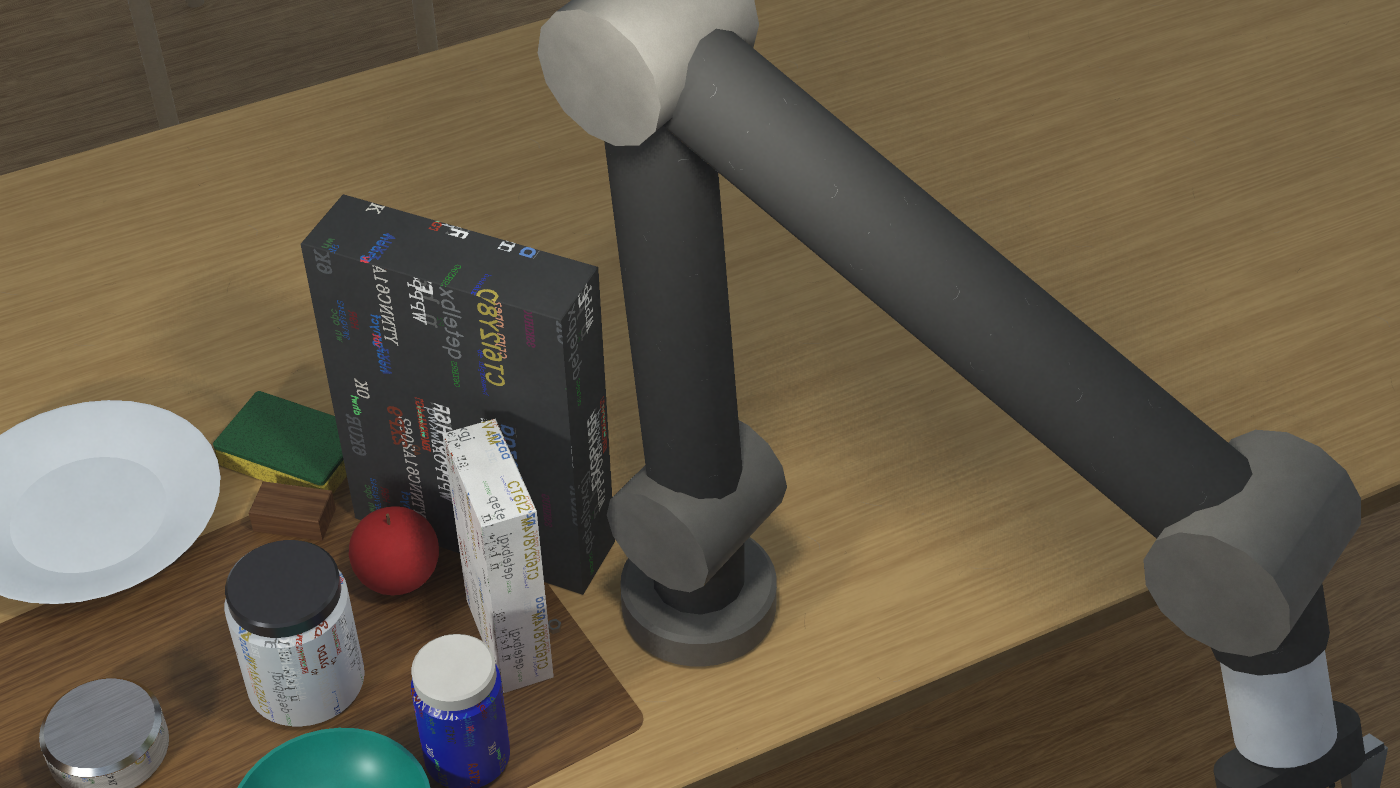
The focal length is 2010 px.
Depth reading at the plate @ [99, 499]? around 1.61 meters
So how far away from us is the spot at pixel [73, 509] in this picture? around 1.60 meters
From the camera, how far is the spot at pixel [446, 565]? around 1.56 meters
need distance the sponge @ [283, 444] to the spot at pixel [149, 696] around 0.26 meters
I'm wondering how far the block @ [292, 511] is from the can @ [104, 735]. around 0.24 meters
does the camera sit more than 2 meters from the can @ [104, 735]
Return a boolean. false
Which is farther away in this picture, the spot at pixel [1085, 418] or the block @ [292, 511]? the block @ [292, 511]
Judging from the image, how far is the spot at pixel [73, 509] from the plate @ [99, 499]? around 0.02 meters
